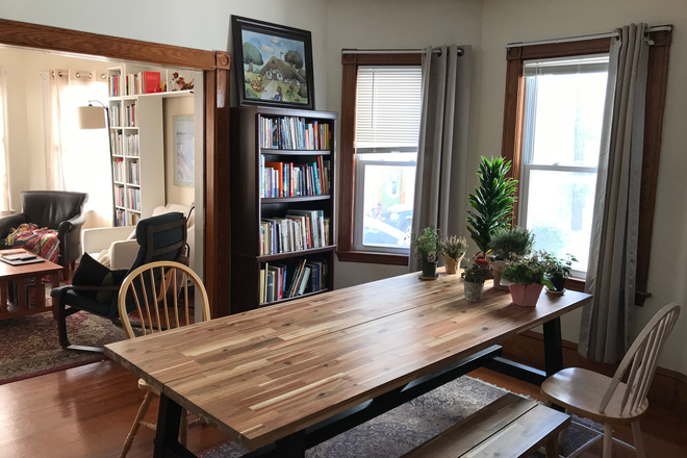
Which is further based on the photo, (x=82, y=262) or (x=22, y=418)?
(x=82, y=262)

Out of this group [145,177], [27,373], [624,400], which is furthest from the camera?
[145,177]

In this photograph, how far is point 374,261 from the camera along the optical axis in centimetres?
454

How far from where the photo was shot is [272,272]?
3.96m

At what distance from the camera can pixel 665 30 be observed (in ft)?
10.8

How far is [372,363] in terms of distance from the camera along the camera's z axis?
6.22ft

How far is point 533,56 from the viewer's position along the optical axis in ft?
12.8

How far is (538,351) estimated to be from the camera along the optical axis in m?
3.98

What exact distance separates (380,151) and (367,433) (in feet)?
7.39

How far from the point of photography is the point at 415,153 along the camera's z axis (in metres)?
4.41

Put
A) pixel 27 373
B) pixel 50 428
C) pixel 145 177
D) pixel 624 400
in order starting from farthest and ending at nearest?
pixel 145 177
pixel 27 373
pixel 50 428
pixel 624 400

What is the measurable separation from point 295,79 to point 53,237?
3419 millimetres

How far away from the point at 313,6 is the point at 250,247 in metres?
1.93

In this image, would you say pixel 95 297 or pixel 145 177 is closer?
pixel 95 297

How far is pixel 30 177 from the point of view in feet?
23.7

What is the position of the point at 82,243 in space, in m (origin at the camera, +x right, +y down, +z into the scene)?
(-2.69, 0.15, 5.76)

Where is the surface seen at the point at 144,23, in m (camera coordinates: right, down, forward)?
(-1.18, -1.22, 3.31)

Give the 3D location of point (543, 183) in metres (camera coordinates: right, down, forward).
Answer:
(1.45, -0.33, 4.04)

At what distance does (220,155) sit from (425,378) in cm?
202

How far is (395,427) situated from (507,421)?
3.25 feet

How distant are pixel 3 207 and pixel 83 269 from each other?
3.92 metres

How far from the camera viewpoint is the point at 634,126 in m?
3.38
